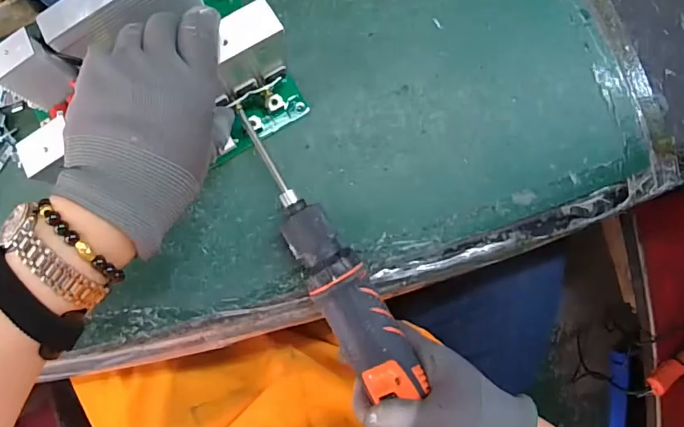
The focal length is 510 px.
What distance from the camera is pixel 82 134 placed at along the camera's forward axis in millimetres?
246

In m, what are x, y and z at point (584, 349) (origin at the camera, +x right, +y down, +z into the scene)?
(0.576, 0.314, 1.053)

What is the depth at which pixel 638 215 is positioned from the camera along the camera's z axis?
815 millimetres

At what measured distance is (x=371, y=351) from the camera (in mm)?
319

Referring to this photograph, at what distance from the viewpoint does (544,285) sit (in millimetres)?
485

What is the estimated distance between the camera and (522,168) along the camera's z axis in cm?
37.4

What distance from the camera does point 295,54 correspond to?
37.0cm

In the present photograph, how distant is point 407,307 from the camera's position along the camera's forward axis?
55.6cm

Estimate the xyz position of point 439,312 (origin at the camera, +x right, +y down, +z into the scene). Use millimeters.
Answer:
(105, 104, 526)

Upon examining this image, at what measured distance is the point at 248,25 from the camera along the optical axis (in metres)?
0.282

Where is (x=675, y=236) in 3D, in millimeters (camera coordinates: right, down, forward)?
(626, 50, 789)

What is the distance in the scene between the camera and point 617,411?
3.449ft

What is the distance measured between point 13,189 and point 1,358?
19.2 cm
